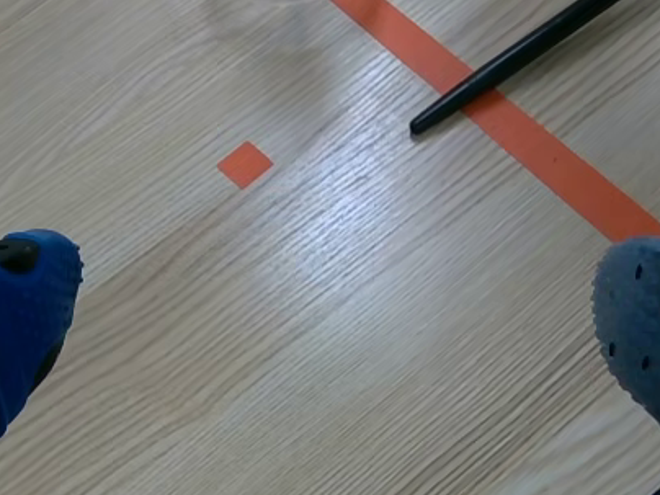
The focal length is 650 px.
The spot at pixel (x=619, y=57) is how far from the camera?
29.7 cm
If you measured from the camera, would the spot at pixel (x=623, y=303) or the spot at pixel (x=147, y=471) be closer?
the spot at pixel (x=623, y=303)
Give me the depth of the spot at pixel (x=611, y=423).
23.4 cm
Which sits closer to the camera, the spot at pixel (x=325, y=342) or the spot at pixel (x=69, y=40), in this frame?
the spot at pixel (x=325, y=342)
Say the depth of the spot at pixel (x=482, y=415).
24.0 cm
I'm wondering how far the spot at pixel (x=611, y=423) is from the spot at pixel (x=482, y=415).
4.4 cm
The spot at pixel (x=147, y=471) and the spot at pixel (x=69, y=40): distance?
23.4 cm
